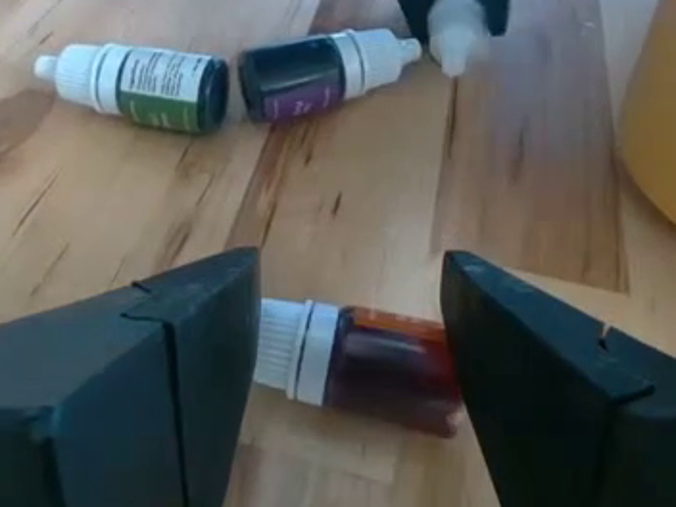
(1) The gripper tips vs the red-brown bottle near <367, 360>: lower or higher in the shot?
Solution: higher
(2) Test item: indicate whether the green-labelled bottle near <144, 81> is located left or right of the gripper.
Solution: left
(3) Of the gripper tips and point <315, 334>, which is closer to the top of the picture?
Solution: the gripper tips
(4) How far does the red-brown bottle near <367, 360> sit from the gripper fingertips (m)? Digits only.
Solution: 0.014
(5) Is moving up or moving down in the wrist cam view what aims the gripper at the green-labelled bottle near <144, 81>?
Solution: up
